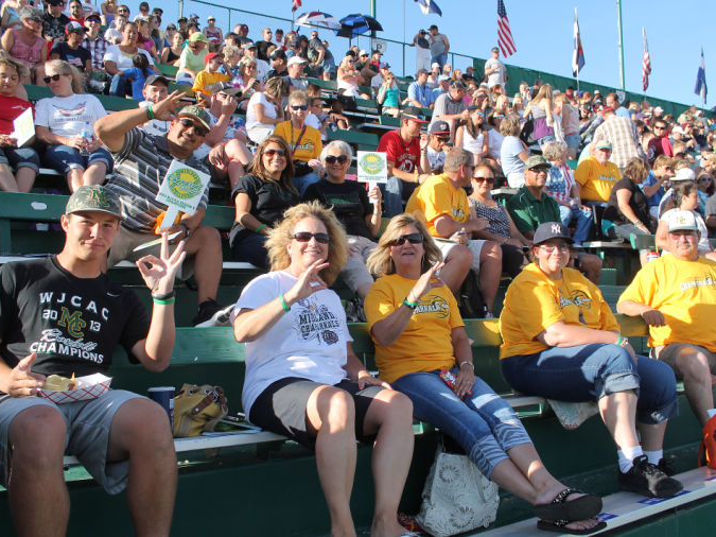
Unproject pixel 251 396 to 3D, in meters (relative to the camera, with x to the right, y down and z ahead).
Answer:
(-0.43, 0.52, 2.81)

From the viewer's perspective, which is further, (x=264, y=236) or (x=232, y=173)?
(x=232, y=173)

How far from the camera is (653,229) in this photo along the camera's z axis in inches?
306

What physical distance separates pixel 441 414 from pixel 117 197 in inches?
64.6

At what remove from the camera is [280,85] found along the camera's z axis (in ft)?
23.1

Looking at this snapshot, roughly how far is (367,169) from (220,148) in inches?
49.2

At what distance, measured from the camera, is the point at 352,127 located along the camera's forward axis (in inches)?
406

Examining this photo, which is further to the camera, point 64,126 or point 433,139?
point 433,139

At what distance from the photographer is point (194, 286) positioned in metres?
4.50

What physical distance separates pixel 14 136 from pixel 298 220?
288 cm

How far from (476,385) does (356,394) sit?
79 cm

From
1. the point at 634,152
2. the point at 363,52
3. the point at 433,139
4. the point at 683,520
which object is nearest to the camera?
the point at 683,520

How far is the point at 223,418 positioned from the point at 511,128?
19.6 feet

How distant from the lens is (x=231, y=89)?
6.27 m

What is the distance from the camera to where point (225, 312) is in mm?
3459

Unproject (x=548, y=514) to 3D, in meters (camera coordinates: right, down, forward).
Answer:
(0.78, 1.01, 2.82)

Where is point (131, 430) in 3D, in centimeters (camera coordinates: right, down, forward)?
(-74, 53, 227)

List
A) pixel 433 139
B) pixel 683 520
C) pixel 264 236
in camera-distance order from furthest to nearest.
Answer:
pixel 433 139 > pixel 264 236 > pixel 683 520

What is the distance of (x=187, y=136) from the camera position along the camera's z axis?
179 inches

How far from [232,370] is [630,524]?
211 cm

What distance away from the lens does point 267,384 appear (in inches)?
110

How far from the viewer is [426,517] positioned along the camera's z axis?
291 centimetres

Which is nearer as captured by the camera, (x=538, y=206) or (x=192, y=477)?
(x=192, y=477)
